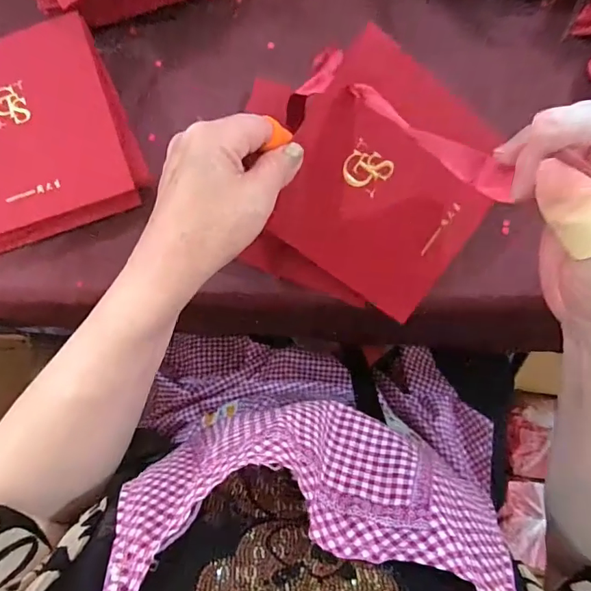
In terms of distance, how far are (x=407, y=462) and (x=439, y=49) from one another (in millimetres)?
319

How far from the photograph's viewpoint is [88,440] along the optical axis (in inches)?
11.56

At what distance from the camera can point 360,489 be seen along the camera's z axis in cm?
25.8

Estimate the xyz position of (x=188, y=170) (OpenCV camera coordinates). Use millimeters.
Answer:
(-56, -66, 249)

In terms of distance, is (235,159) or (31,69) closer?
(235,159)

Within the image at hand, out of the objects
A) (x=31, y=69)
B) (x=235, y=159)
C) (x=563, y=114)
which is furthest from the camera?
(x=31, y=69)

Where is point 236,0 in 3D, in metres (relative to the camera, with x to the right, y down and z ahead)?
(-0.048, -0.241, 0.387)

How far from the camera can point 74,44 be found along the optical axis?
34.5cm

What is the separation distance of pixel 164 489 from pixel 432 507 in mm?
140

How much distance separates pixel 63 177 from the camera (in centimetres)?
34.7

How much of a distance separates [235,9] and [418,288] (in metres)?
0.27

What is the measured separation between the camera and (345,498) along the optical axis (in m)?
0.25

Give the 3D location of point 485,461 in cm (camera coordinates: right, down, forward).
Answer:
(19.6, 17.1, 48.3)

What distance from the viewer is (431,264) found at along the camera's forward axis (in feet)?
1.08

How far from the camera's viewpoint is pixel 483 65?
1.247 feet

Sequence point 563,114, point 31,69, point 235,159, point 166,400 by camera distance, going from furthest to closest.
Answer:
1. point 166,400
2. point 31,69
3. point 235,159
4. point 563,114

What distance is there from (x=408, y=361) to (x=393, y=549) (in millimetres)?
356

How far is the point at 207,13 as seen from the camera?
390 mm

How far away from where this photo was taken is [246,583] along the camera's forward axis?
0.20m

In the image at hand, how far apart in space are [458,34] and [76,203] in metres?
0.33

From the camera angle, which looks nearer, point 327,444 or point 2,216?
point 327,444

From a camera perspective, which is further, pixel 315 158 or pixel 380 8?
pixel 380 8

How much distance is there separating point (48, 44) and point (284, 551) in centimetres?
37.5
